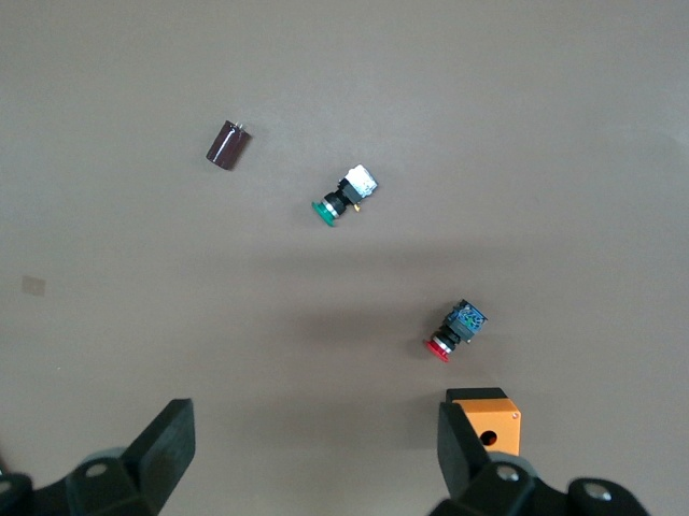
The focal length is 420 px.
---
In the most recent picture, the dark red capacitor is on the left.
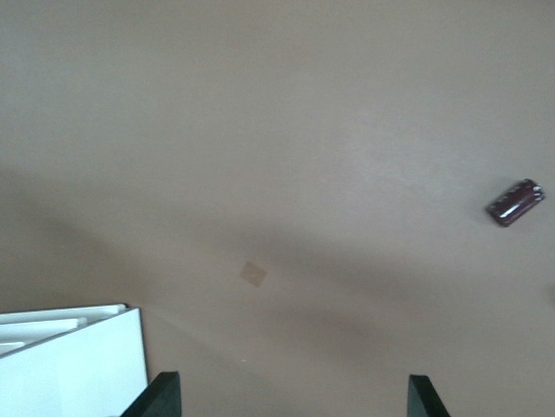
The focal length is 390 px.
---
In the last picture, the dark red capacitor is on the right.
